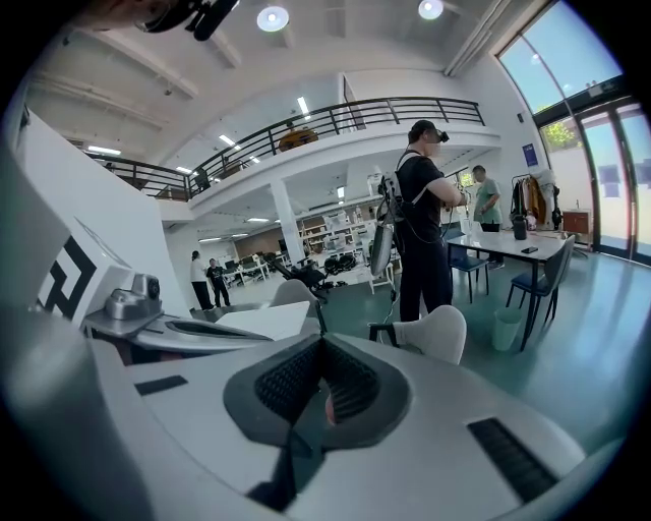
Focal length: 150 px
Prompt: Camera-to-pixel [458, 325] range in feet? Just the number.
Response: 1.2

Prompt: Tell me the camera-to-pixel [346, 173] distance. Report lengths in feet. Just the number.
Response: 12.1

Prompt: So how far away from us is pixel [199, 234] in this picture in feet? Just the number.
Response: 15.4

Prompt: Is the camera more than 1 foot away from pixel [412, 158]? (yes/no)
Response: Yes

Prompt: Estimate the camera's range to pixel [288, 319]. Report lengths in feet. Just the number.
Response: 2.7

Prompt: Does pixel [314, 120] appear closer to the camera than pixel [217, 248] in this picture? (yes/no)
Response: Yes

